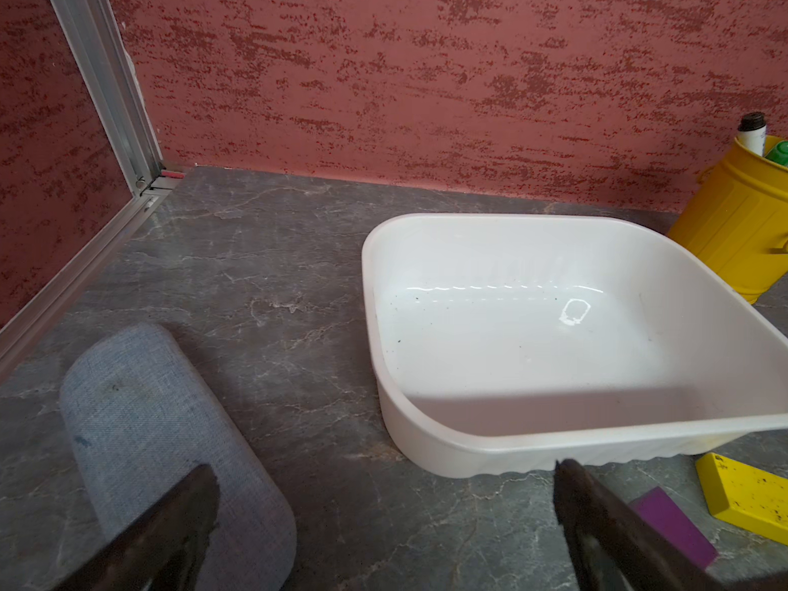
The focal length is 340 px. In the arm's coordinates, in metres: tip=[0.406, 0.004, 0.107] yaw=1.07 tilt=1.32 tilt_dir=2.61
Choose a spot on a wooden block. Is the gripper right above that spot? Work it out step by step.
Wooden block: pixel (758, 501)
Where the gripper would land: (365, 566)
Gap right in the picture ~ 0.209 m
Gap up in the picture ~ 0.027 m
Picture right, in the arm's axes = (cos(yaw), sin(yaw)) = (cos(1.07), sin(1.07)) = (0.480, 0.877)
Picture up, in the arm's axes = (-sin(yaw), cos(yaw)) = (-0.877, 0.480)
Move = gap right * picture right + gap up * picture up = 0.209 * (0.480, 0.877) + 0.027 * (-0.877, 0.480) = (0.077, 0.196) m
Target = tip + move = (0.406, 0.004) + (0.077, 0.196) = (0.483, 0.200) m
Distance to move = sqrt(0.077**2 + 0.196**2) = 0.211 m
Lined up (within 0.02 m)? 0.211 >= 0.02, so no
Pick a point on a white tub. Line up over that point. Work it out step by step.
White tub: pixel (559, 339)
Where the gripper would land: (365, 566)
Gap right in the picture ~ 0.144 m
Gap up in the picture ~ 0.132 m
Picture right, in the arm's axes = (cos(yaw), sin(yaw)) = (cos(1.07), sin(1.07)) = (0.480, 0.877)
Picture up, in the arm's axes = (-sin(yaw), cos(yaw)) = (-0.877, 0.480)
Move = gap right * picture right + gap up * picture up = 0.144 * (0.480, 0.877) + 0.132 * (-0.877, 0.480) = (-0.047, 0.190) m
Target = tip + move = (0.406, 0.004) + (-0.047, 0.190) = (0.359, 0.194) m
Distance to move = sqrt((-0.047)**2 + 0.190**2) = 0.196 m
Lined up to begin with (within 0.02 m)? 0.196 >= 0.02, so no
